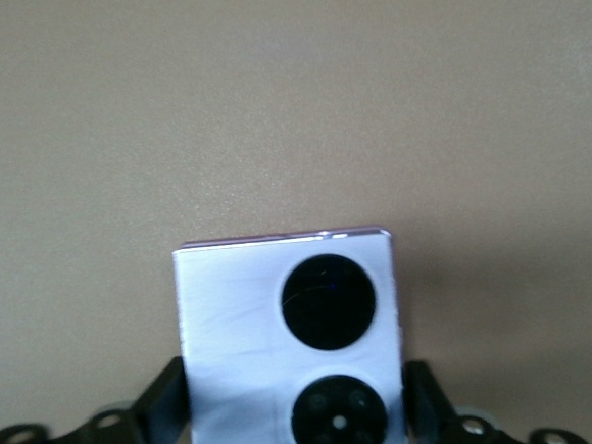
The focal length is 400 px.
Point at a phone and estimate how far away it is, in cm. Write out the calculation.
Location: (291, 331)
Endpoints: (185, 364), (400, 346)
Span in the image = √((400 - 185)² + (364 - 346)²) = 216 px
Real span ≈ 7.2 cm
Distance from the camera = focal length · real span / span in the image = 400 · 7.2 / 216 = 13.3 cm
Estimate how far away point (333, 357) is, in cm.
13.1
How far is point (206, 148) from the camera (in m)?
0.151
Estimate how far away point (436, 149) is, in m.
0.147
